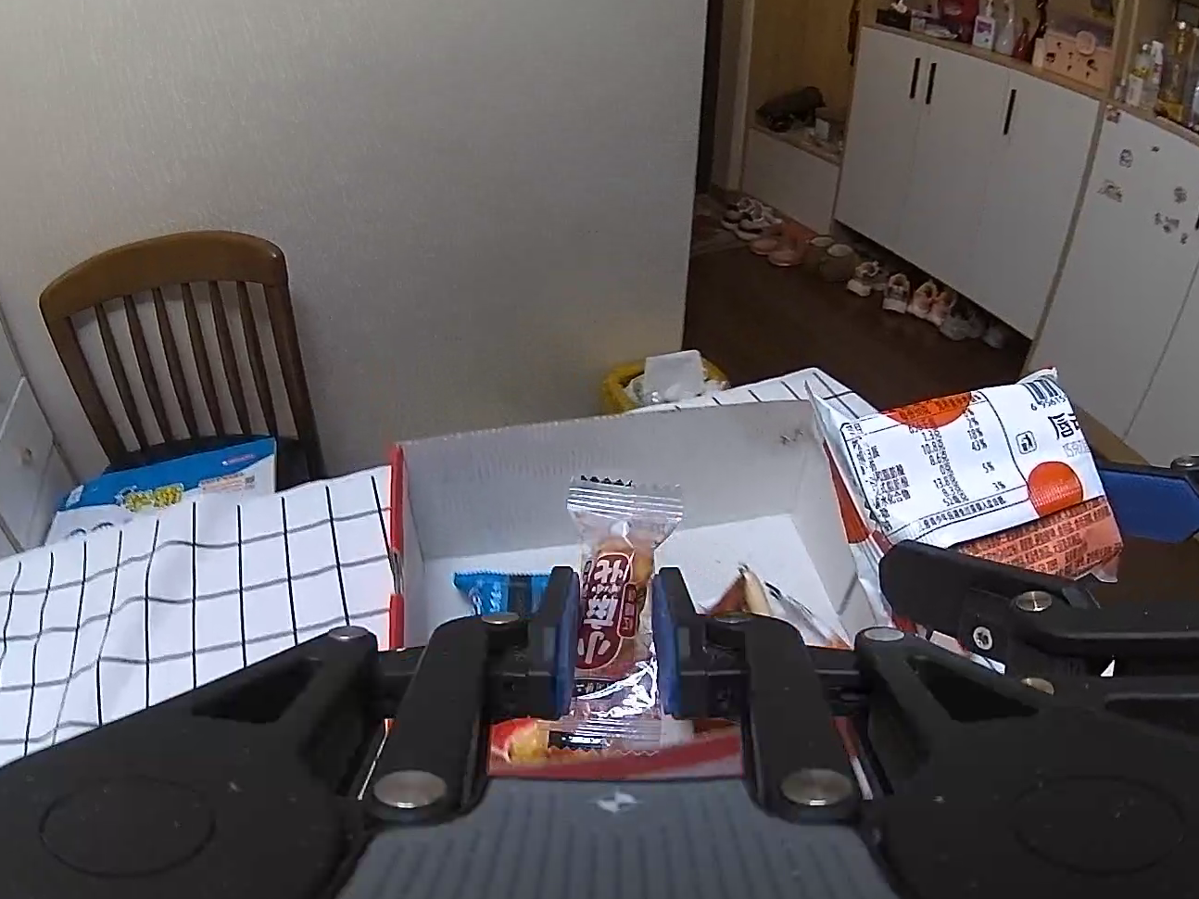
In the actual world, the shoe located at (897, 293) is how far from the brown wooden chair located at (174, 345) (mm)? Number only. 2192
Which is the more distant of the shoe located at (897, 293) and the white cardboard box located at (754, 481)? shoe
